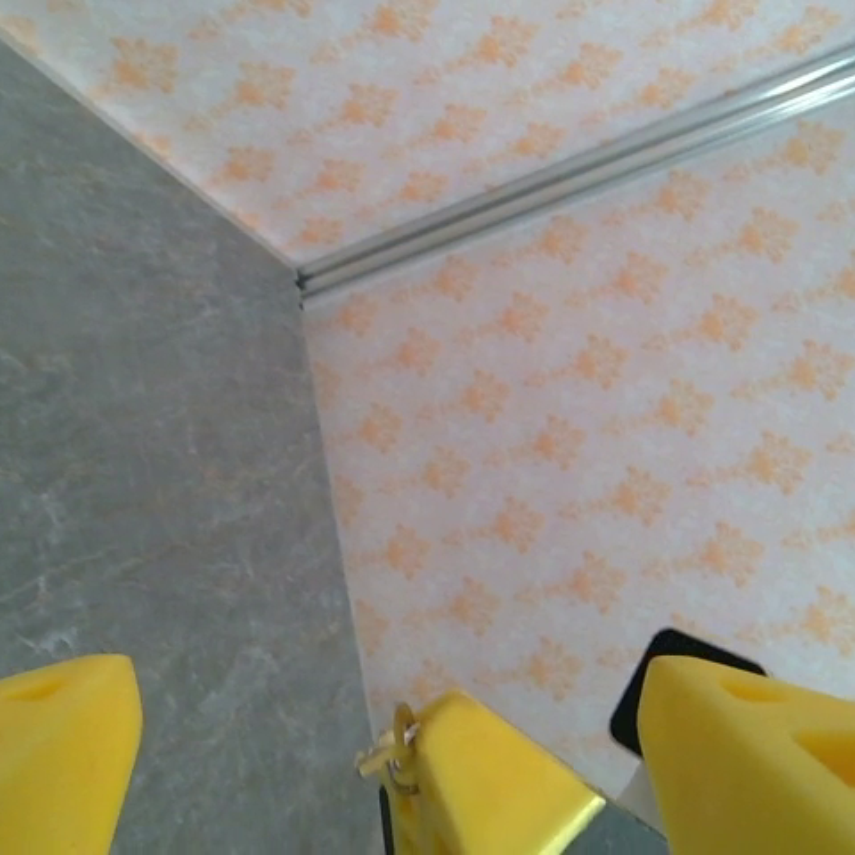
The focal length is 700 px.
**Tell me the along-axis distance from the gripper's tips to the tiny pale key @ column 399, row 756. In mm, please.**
40

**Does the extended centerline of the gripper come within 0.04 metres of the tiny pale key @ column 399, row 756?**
No.

